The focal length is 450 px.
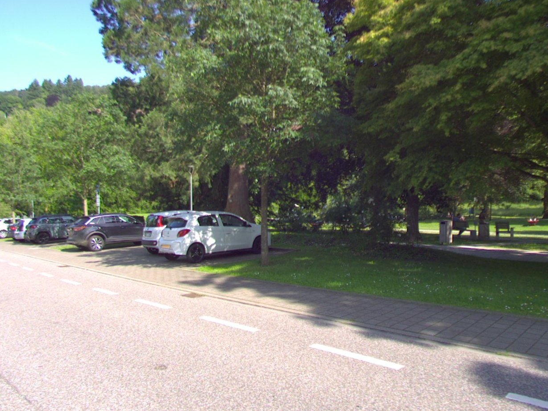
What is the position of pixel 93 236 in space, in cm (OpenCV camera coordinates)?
(-767, 129, 1926)

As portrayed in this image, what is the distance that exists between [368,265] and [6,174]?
1204 inches

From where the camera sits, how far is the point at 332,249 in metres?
14.4

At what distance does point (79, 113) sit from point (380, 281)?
60.5 ft

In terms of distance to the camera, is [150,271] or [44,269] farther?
[44,269]

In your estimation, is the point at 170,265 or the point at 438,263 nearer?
the point at 438,263

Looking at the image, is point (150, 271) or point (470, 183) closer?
point (470, 183)

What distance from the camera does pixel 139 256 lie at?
54.4ft

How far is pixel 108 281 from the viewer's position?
1085 centimetres

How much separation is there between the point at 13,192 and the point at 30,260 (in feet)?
60.5

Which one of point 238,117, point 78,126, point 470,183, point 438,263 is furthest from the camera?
point 78,126

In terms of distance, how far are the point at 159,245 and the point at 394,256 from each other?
7106mm

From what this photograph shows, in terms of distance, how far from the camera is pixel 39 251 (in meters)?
21.6

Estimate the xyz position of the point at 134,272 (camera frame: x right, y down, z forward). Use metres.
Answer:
(-3.73, 1.76, 12.17)

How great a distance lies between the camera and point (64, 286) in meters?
9.99

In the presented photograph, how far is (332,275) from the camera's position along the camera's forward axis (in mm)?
9846

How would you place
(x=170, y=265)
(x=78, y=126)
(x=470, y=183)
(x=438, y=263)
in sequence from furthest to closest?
(x=78, y=126)
(x=170, y=265)
(x=438, y=263)
(x=470, y=183)

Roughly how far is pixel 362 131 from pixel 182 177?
20.6 metres

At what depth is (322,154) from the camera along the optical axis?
11.1 m

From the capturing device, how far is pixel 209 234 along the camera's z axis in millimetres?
13582

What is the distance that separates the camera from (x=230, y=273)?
35.6 feet

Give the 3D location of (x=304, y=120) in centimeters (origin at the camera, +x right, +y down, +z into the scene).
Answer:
(80, -219, 1172)

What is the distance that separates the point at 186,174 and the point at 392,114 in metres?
20.2
